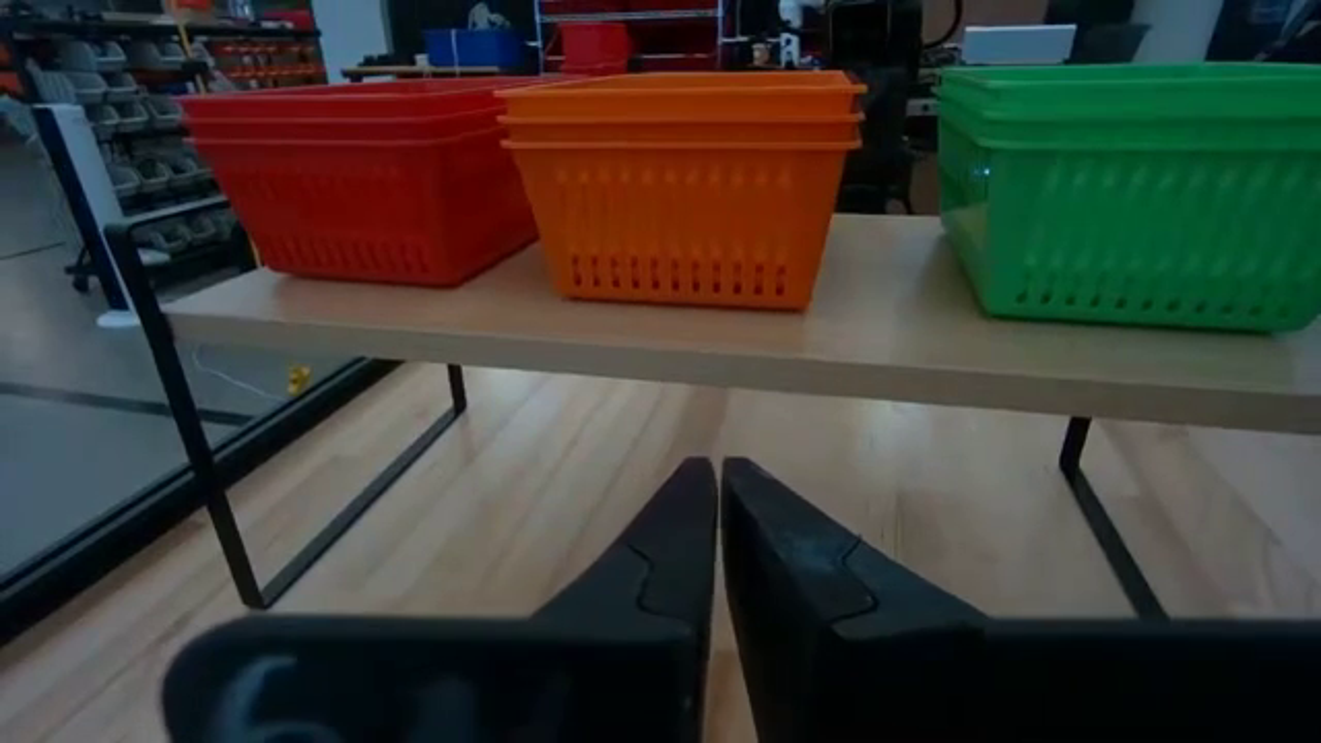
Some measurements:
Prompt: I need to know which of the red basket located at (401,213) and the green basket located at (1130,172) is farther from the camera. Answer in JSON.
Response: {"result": "red basket"}

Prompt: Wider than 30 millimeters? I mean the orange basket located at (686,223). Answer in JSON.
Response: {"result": true}

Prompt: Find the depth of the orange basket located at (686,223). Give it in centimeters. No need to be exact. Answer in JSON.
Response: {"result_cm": 22}

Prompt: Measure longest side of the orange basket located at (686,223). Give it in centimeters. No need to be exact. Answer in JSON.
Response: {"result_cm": 10}

